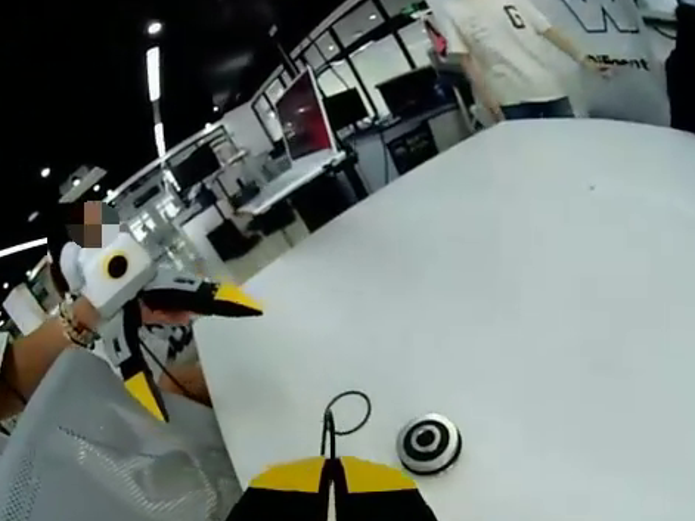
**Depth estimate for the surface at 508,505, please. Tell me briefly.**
Around 11.9 centimeters.

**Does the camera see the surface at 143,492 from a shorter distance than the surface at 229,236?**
yes

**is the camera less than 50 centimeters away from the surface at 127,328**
yes

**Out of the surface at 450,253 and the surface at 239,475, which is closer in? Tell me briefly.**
The surface at 239,475 is nearer the lens.

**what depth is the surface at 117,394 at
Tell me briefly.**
That's 23.4 centimeters.

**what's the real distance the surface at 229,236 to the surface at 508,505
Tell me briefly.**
roughly 336.0 centimeters

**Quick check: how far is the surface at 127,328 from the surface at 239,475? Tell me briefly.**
My estimate is 17.3 centimeters.

